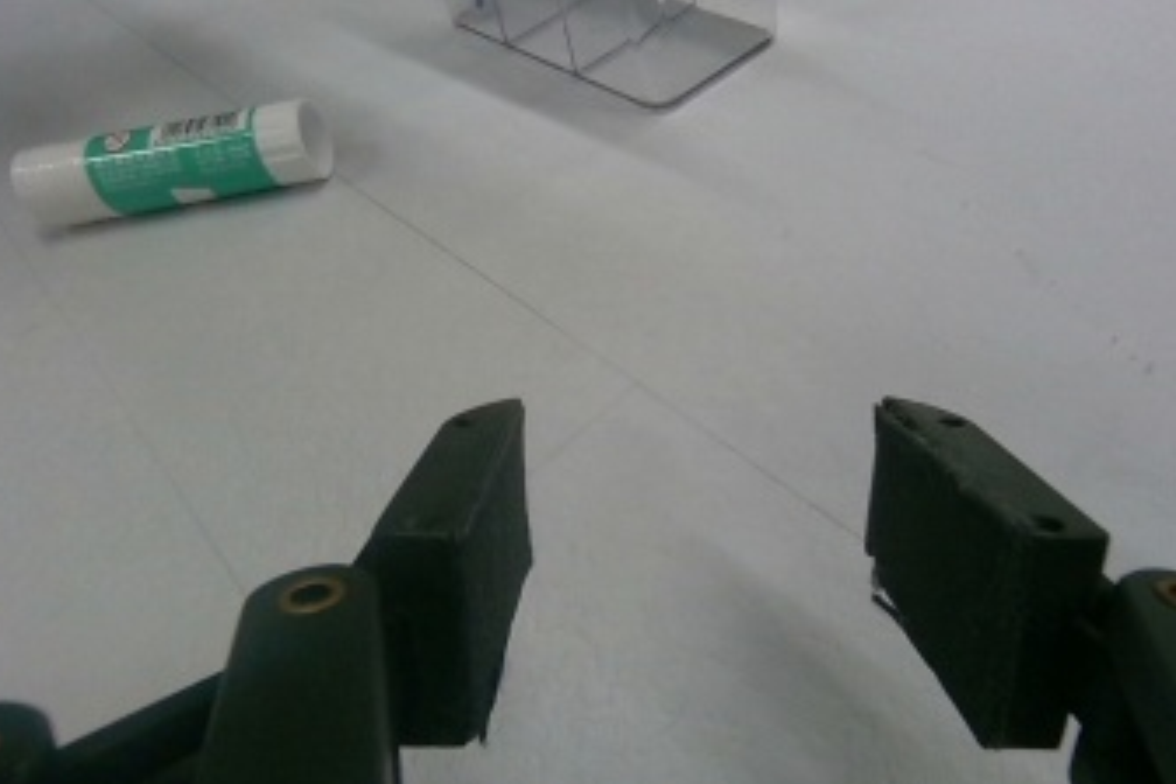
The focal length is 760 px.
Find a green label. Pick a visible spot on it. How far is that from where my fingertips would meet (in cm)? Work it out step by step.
Where the fingertips would meet: pixel (692, 460), depth ~ 11.2 cm
Green label: pixel (187, 162), depth ~ 23.8 cm
Ahead = object depth - fingertip depth = 23.8 - 11.2 = 12.6 cm
Right of the fingertips ~ -14.9 cm
Down from the fingertips ~ -8.6 cm
Total distance = sqrt(ahead**2 + right**2 + down**2) = sqrt(12.6**2 + (-14.9)**2 + (-8.6)**2) = 21.3 cm
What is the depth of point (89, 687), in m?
0.151
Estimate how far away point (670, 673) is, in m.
0.135
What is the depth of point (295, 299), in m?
0.216
